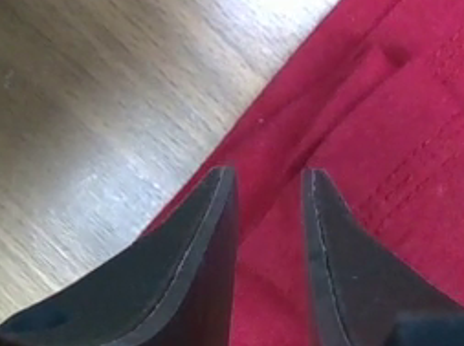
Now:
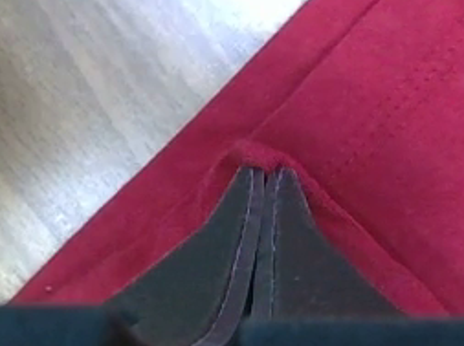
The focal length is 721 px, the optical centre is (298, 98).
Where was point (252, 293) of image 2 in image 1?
on the gripper
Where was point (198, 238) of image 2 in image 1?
on the gripper
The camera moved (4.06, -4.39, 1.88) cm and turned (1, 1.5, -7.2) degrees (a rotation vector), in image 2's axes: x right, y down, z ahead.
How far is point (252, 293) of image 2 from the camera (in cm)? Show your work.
In image 1: it moves with the camera, so can't triangulate
Depth by eye ≈ 8.5 cm
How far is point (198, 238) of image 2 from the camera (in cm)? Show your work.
In image 1: it moves with the camera, so can't triangulate
Depth by eye ≈ 10.4 cm
